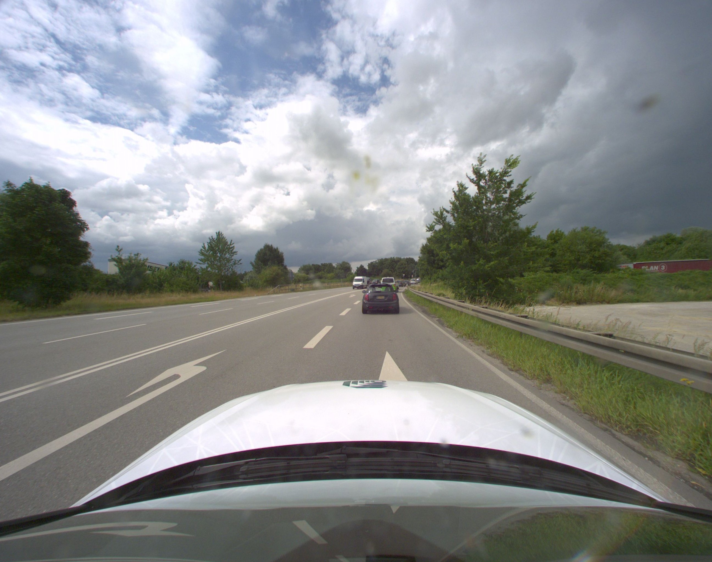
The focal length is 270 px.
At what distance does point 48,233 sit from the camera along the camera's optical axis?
1729 centimetres

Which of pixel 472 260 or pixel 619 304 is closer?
pixel 472 260

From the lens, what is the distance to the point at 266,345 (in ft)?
21.2

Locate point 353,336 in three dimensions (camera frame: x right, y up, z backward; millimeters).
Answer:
(-190, -1548, -7289)

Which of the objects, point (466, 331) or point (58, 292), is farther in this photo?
point (58, 292)

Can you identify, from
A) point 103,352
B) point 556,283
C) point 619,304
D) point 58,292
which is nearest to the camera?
point 103,352

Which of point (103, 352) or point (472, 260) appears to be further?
point (472, 260)

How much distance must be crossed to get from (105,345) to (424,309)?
12.2 metres

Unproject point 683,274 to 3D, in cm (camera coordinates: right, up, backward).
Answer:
(4018, 63, -3322)

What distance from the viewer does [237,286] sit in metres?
42.1

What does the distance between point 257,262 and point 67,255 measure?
57.2 meters

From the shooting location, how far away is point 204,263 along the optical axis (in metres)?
38.6

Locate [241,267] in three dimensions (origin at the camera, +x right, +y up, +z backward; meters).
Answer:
(-19.01, 1.86, -42.38)

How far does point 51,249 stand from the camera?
16693mm

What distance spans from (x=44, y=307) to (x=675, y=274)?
62076 millimetres

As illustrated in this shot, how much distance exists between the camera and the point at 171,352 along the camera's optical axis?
5893 millimetres

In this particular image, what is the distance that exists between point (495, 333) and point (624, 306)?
3096 centimetres

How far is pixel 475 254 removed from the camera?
15.5 meters

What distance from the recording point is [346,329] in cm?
854

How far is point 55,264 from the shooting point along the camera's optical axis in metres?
17.3

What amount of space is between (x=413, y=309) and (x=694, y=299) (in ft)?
125

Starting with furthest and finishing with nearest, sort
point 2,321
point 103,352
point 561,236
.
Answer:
point 561,236
point 2,321
point 103,352

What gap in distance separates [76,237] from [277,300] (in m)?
14.2
